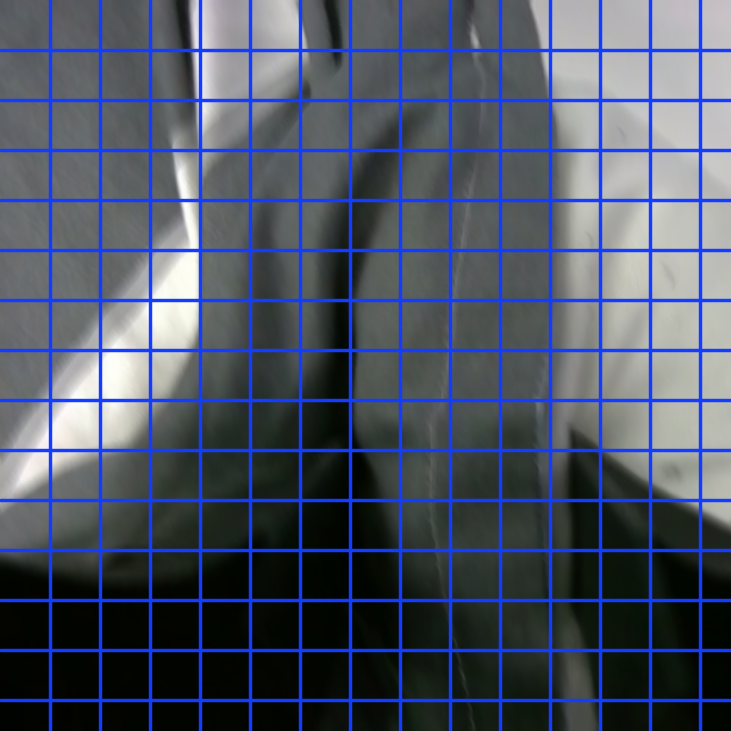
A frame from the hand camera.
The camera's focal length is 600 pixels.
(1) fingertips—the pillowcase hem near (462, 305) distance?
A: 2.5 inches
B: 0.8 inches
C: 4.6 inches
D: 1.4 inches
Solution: D
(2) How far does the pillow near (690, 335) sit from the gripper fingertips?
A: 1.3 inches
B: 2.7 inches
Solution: B
